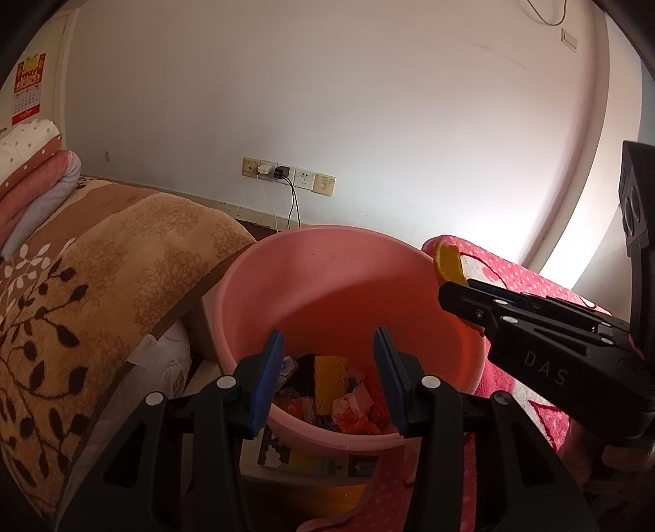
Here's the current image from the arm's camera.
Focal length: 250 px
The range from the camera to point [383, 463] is 23 cm.
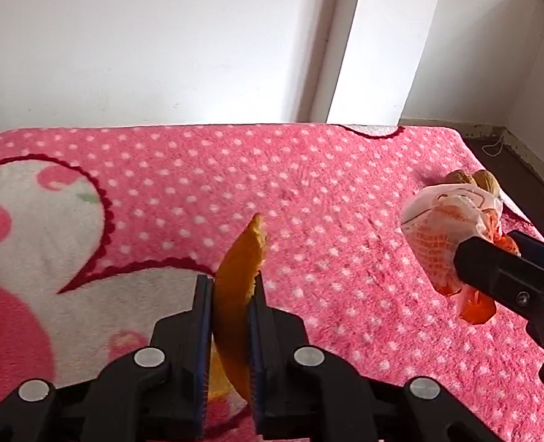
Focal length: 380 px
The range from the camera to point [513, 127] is 167 cm.
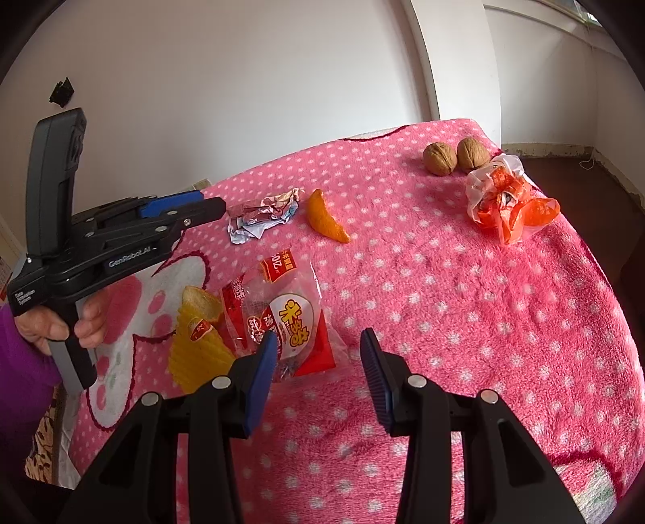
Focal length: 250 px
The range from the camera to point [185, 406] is 7 cm.
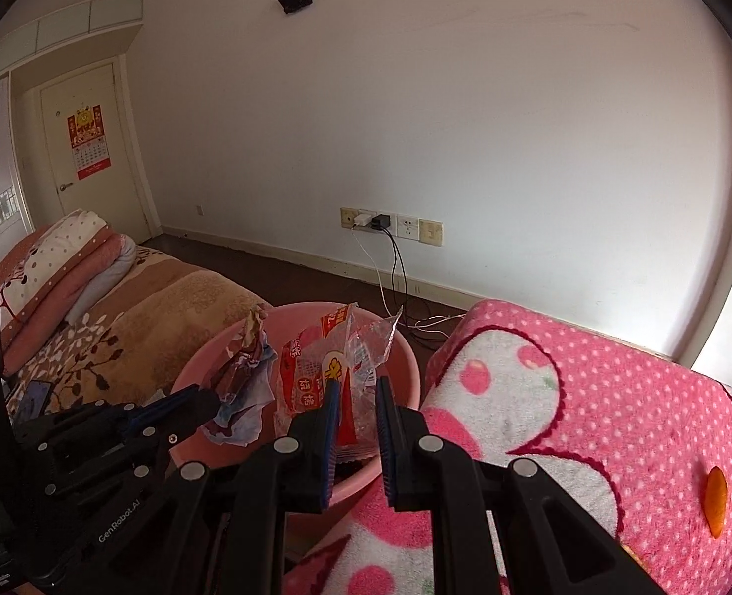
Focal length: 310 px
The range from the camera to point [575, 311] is 84 cm.
